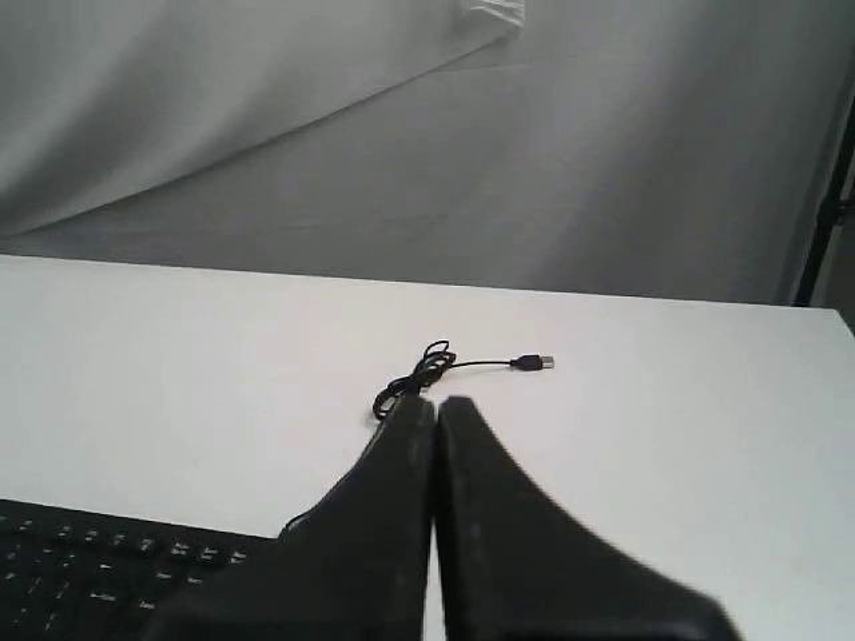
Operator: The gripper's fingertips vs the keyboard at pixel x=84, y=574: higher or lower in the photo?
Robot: higher
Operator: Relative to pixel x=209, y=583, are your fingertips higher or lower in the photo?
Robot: higher
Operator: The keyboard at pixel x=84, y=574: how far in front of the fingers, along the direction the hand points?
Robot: 21.1 cm
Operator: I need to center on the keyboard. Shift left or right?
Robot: left
